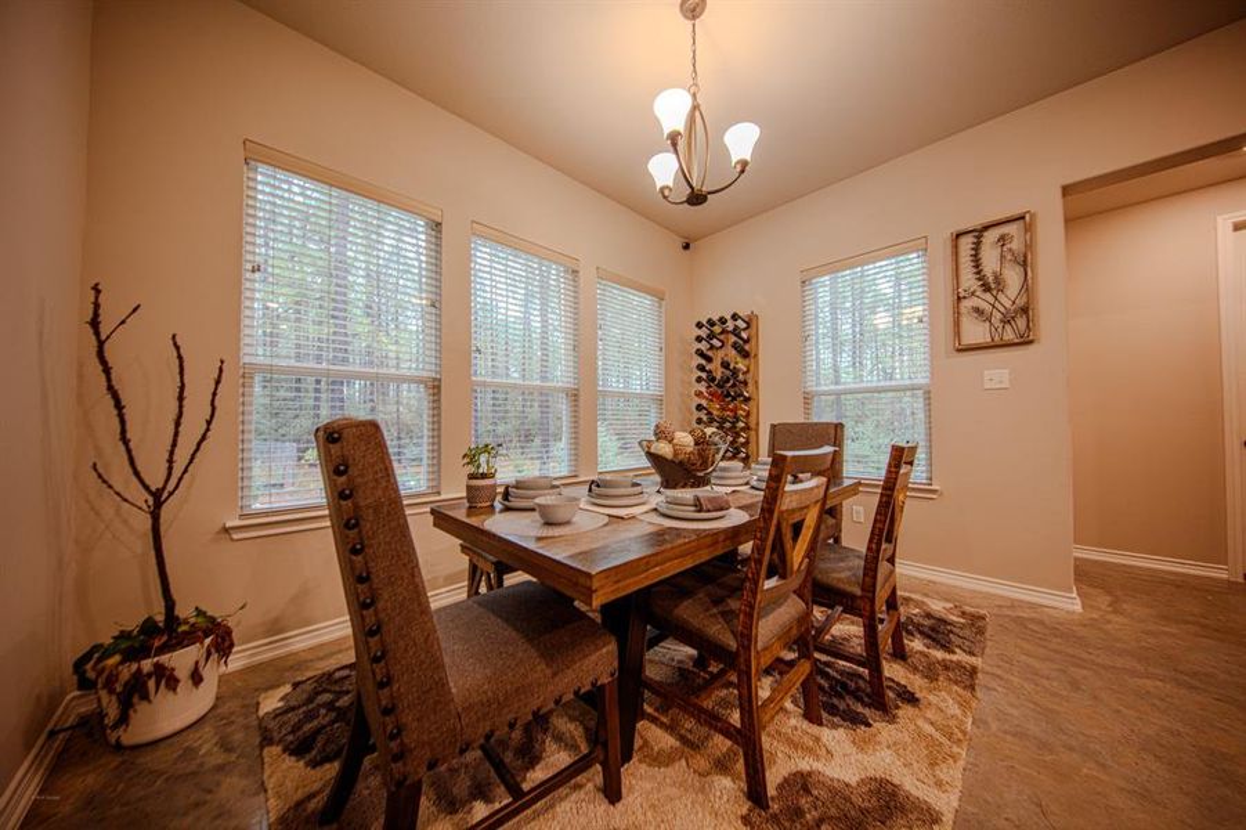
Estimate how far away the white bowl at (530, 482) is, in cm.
152.3
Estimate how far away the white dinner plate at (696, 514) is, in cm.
123.2
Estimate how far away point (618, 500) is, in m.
1.44
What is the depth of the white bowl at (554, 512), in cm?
118.4
